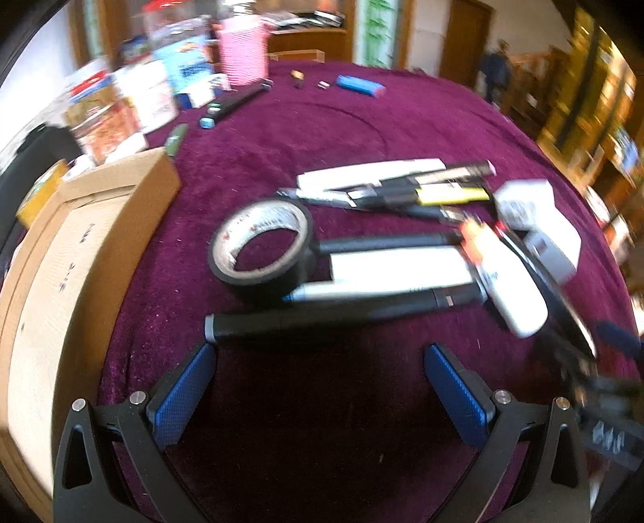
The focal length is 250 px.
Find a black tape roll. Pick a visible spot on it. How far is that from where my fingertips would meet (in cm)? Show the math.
Where the fingertips would meet: at (320, 335), depth ~ 13.1 cm
Black tape roll: at (271, 282), depth ~ 10.7 cm
Ahead = object depth - fingertip depth = 10.7 - 13.1 = -2.4 cm
Right of the fingertips ~ -2.1 cm
Down from the fingertips ~ -3.0 cm
Straight-line distance = sqrt(ahead**2 + right**2 + down**2) = sqrt((-2.4)**2 + (-2.1)**2 + (-3.0)**2) = 4.4 cm
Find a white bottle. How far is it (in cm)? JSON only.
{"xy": [510, 287], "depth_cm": 10.2}
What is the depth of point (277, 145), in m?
0.208
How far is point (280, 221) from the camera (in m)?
0.144
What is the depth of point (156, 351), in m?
0.107
